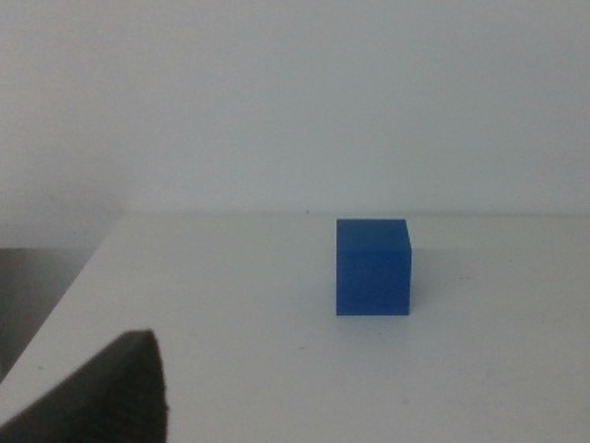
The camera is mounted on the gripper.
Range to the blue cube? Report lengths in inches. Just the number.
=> 19
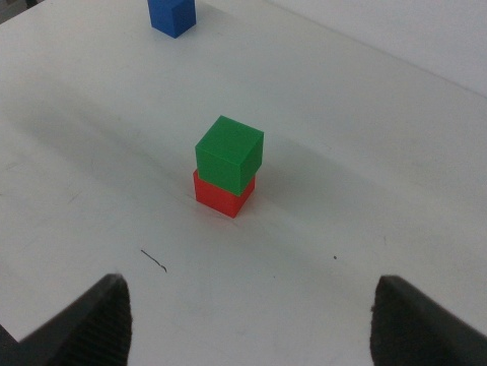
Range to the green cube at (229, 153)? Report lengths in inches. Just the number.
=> 17
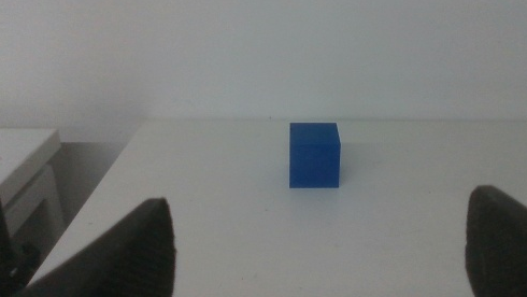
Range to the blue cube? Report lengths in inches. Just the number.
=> 19
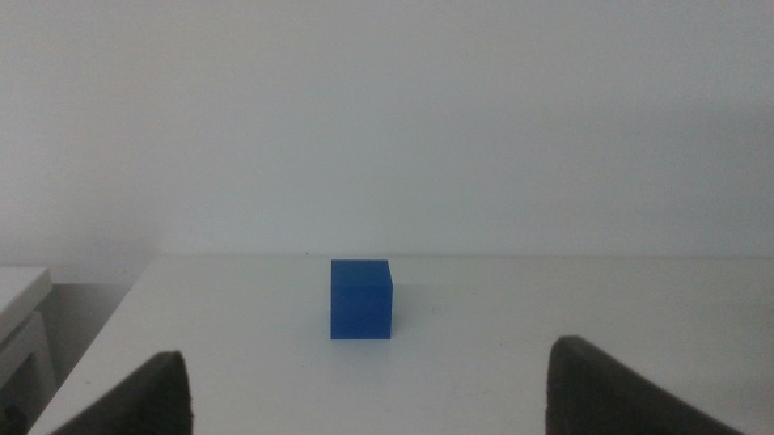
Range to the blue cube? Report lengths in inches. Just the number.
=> 19
